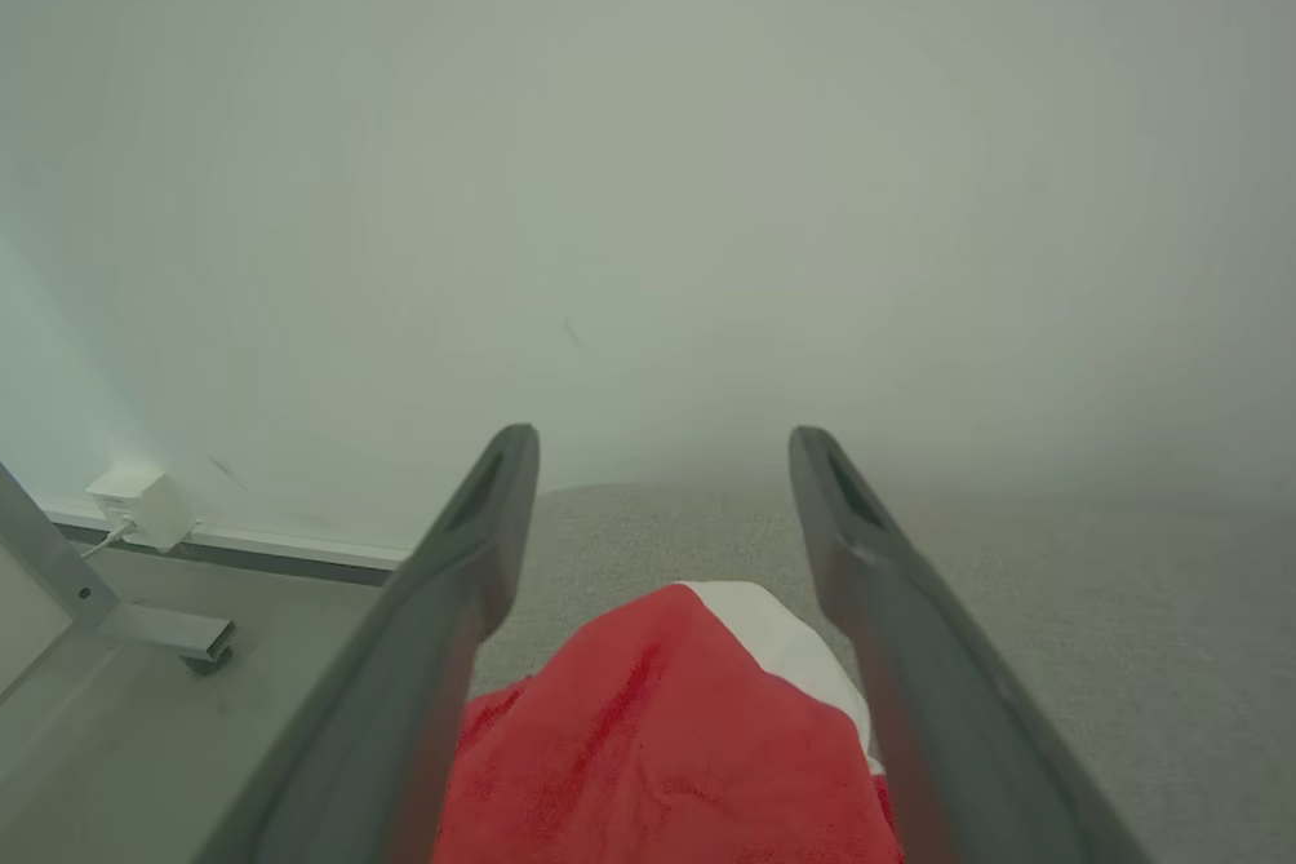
how wide the small white box is? Answer in a sentence. Answer: For the small white box, the width is 91 mm.
What distance separates the crumpled garment from the camera? Answer in a sentence. Answer: From the viewpoint of this photo, the crumpled garment is 206 mm away.
How far off is the small white box from whoever took this picture? Answer in a sentence. Answer: The distance between the camera and the small white box comes out to 680 mm.
